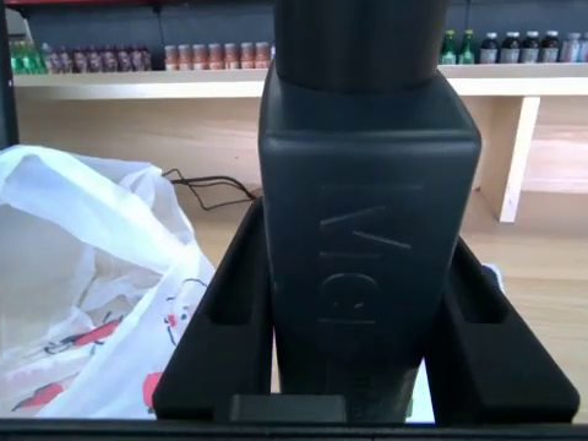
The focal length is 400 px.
the spot at pixel 518,179 farther than the spot at pixel 341,333 by	388mm
the spot at pixel 298,30 to the spot at pixel 430,249 dist	43mm
farther target (the spot at pixel 407,47, the spot at pixel 17,169)	the spot at pixel 17,169
